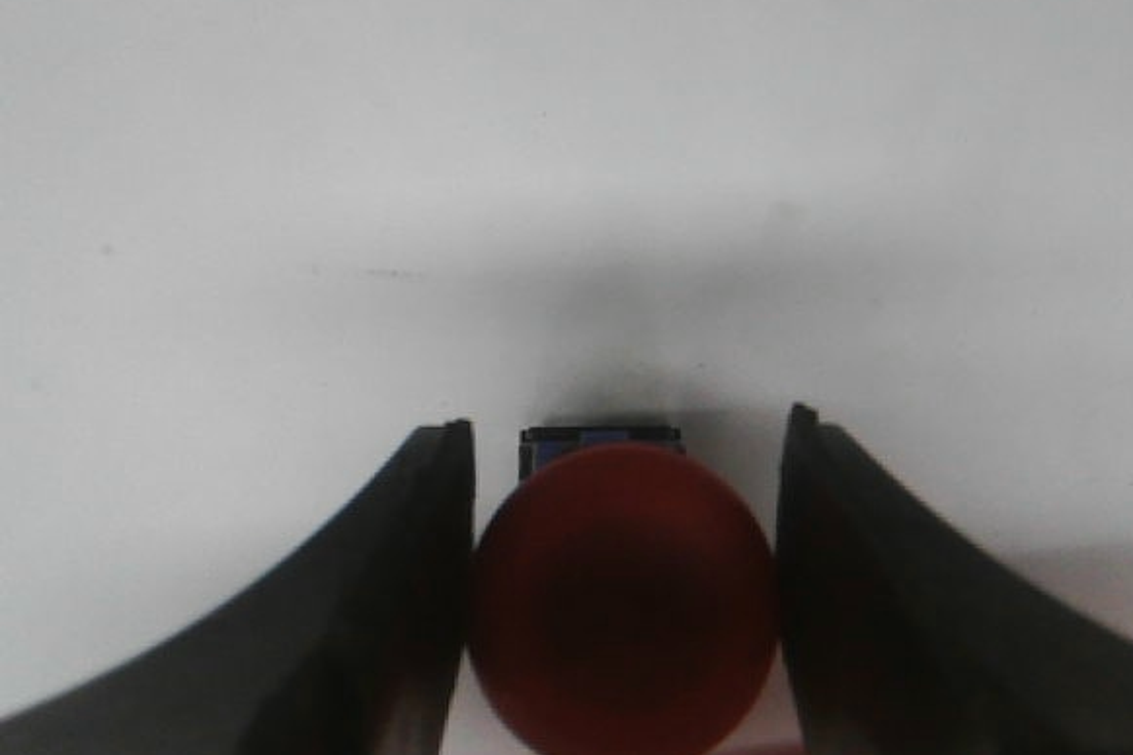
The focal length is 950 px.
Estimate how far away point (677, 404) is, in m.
0.199
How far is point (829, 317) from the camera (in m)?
0.203
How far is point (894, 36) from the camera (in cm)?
21.1
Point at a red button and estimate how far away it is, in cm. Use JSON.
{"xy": [621, 636], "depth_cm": 11.5}
